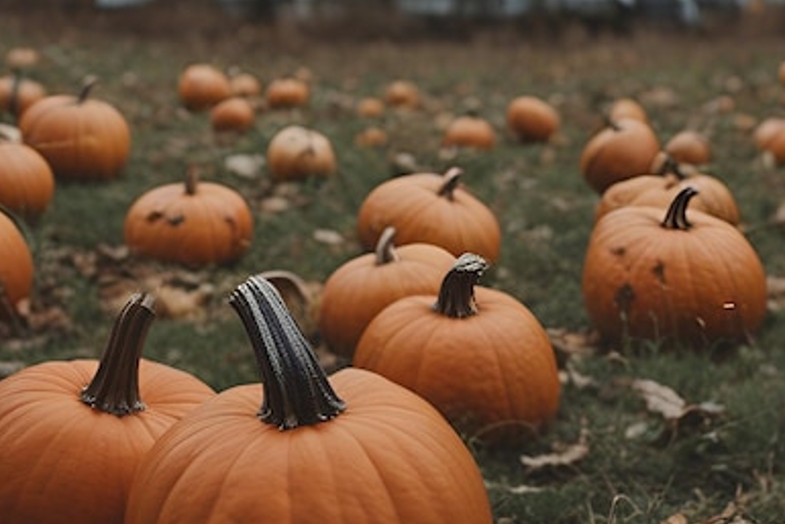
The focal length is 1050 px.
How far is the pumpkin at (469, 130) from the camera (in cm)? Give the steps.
Opposite edges: (443, 134), (496, 136)
Real size ≈ 34.5 cm
Size in pixels = √((496 − 443)² + (136 − 134)²) = 53 px
Distance = focal length × real size ÷ size in pixels = 1050 × 34.5 ÷ 53 = 683.5 cm
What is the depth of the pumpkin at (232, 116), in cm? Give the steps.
Opposite edges: (210, 114), (255, 114)
Real size ≈ 31.2 cm
Size in pixels = 255 − 210 = 45 px
Distance = focal length × real size ÷ size in pixels = 1050 × 31.2 ÷ 45 = 728.0 cm
